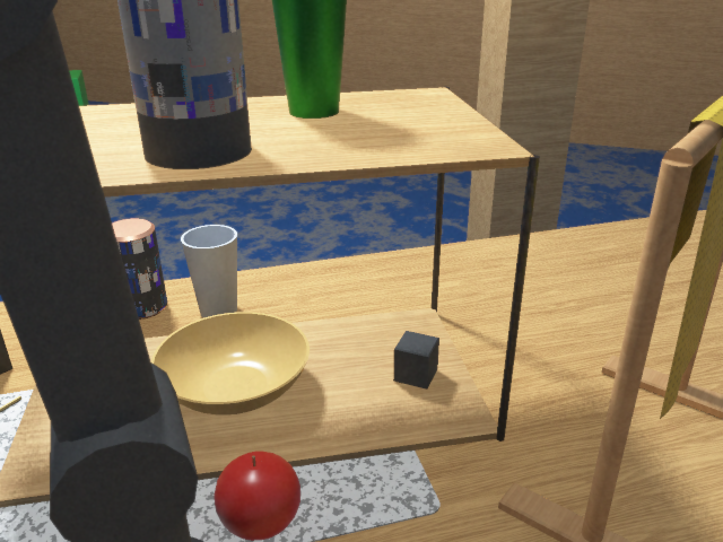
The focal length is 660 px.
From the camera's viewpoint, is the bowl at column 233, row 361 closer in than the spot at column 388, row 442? No.
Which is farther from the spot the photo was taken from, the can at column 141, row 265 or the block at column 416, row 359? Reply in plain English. Comparing the block at column 416, row 359 and the can at column 141, row 265, the more distant object is the can.
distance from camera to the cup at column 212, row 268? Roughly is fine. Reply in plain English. The cup at column 212, row 268 appears at a camera distance of 840mm.
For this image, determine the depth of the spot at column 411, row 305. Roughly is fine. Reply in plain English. In this image, the depth of the spot at column 411, row 305 is roughly 916mm.
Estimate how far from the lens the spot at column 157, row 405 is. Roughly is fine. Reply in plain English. The camera is separated from the spot at column 157, row 405 by 407mm.
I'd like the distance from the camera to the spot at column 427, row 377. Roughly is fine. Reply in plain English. Relative to the camera, the spot at column 427, row 377 sits at a depth of 729mm.
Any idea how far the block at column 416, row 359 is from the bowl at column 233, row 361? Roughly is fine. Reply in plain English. From the block at column 416, row 359 to the bowl at column 233, row 361 it is 217mm.
